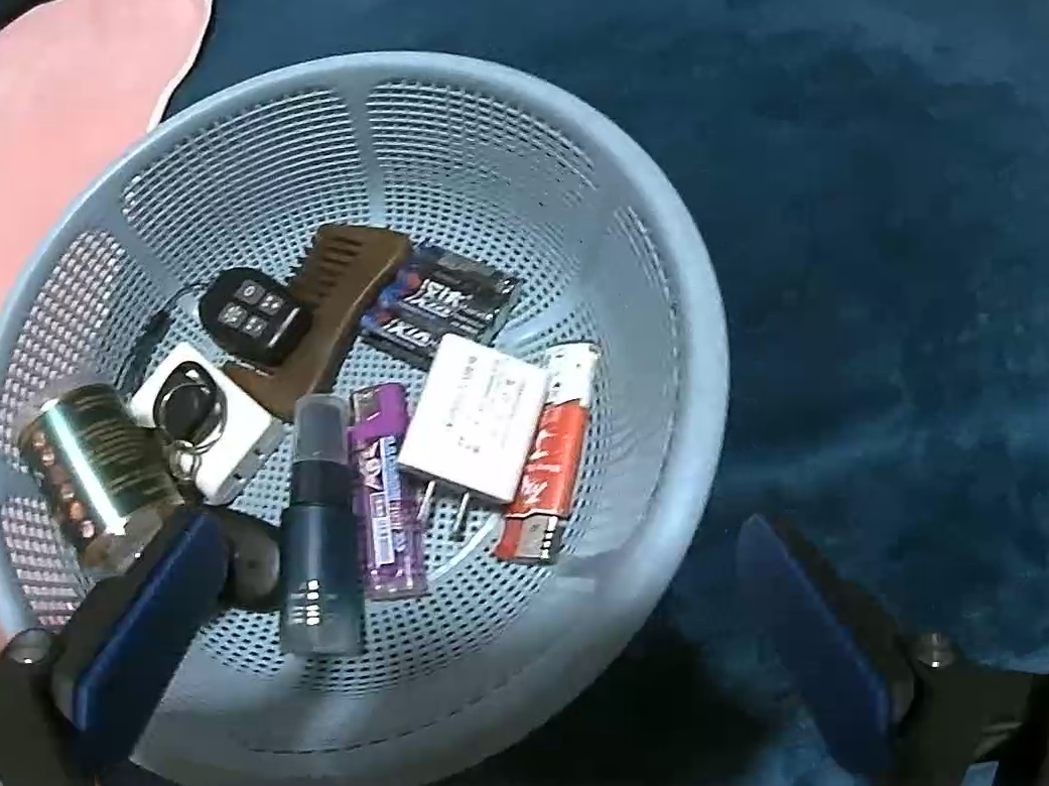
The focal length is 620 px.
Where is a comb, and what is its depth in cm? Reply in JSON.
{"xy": [345, 268], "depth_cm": 25.7}
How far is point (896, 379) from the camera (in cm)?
20.3
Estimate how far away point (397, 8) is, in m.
0.382
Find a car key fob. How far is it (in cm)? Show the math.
Position in the image: (250, 313)
Opposite edges: (226, 351), (278, 282)
Size in the image = √((278 − 226)² + (351 − 282)²) = 86 px
Actual size ≈ 3.6 cm
Distance = focal length × actual size ÷ size in the image = 620 × 3.6 ÷ 86 = 26.0 cm
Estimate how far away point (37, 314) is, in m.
0.204
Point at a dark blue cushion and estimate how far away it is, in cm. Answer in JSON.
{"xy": [1006, 304], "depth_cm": 20.7}
